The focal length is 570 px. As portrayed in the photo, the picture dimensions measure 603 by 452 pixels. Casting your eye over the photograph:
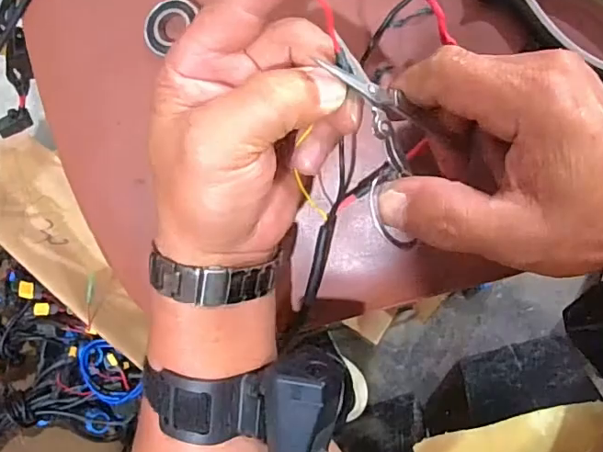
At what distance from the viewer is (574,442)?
482mm

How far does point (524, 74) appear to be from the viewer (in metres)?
0.190

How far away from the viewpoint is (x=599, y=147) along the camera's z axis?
18.8cm

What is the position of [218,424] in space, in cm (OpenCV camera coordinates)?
(-4.1, 9.8, 26.5)

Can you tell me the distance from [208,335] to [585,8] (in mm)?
258

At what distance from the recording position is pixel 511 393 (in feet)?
2.072

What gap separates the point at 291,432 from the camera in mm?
260

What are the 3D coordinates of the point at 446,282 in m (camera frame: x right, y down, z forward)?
(0.081, 0.031, 0.309)

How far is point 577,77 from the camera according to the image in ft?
0.637

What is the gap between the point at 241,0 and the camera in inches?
8.14

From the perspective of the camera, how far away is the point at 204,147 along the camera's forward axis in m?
0.207

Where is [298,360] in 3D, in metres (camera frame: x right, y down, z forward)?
(-0.001, 0.064, 0.264)

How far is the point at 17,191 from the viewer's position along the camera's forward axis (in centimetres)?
58.8
